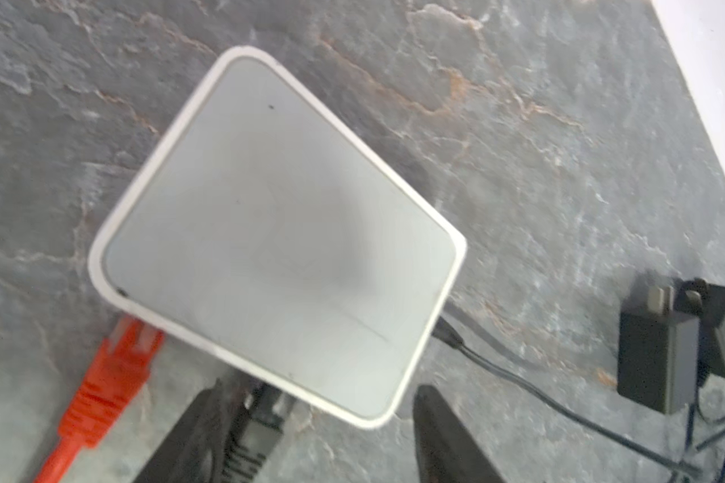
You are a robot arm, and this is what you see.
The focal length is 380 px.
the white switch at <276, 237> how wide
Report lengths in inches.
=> Roughly 2.9 in.
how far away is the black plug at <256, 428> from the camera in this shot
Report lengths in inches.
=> It's 4.6 in away.
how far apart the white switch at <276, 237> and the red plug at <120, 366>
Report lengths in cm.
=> Close to 5.1 cm.
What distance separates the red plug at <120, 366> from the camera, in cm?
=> Close to 9.9 cm.
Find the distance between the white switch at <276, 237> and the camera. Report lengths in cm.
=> 11.1 cm or so.
